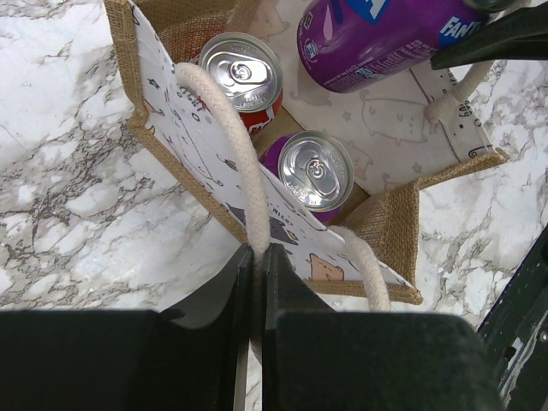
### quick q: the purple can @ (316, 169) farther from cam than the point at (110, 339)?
yes

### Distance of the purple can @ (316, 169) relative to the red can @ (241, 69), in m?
0.078 meters

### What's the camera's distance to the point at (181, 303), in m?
0.084 meters

